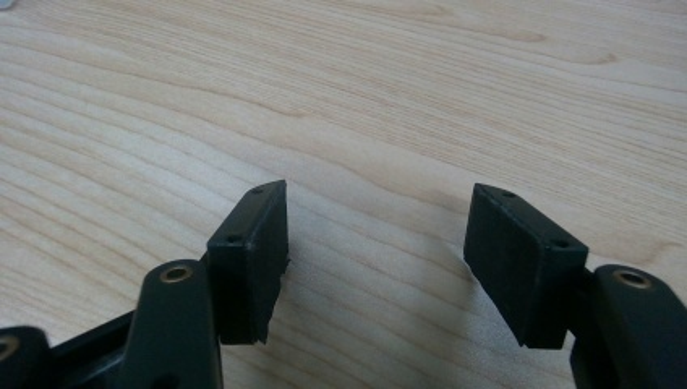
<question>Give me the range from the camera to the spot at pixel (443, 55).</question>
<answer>approximately 157 millimeters</answer>
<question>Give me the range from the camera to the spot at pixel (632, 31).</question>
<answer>approximately 175 millimeters</answer>
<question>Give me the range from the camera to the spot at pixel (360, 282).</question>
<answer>approximately 103 millimeters</answer>
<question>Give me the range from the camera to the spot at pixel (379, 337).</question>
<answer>approximately 95 millimeters</answer>
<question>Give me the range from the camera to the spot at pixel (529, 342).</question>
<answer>approximately 70 millimeters</answer>
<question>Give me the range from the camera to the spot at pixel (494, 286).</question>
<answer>approximately 79 millimeters</answer>
